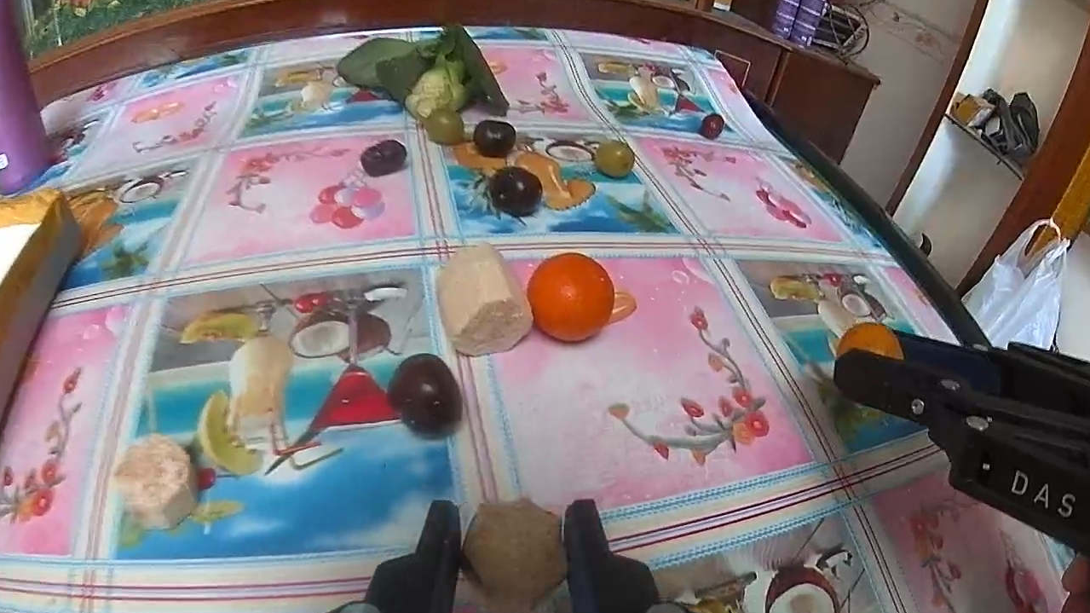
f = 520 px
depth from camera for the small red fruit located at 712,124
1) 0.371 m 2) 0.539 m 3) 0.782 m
1
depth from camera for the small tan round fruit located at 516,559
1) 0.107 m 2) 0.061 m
1
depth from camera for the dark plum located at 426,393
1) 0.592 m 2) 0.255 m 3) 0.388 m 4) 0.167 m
4
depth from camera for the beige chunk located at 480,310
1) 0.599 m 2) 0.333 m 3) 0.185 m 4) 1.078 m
3
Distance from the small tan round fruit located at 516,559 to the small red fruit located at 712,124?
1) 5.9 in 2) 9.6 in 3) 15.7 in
3
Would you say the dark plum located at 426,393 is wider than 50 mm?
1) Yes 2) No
2
